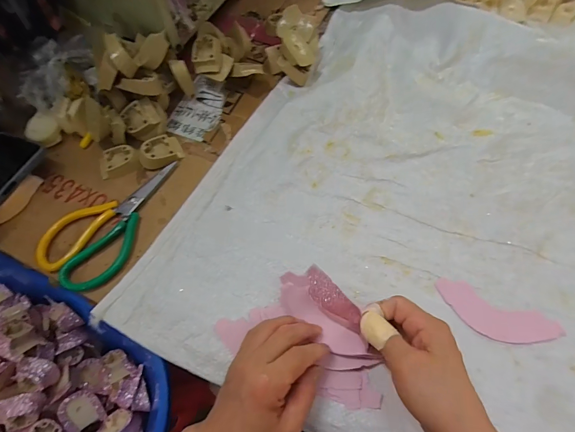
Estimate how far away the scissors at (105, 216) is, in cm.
39.9
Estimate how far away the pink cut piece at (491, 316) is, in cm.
34.8
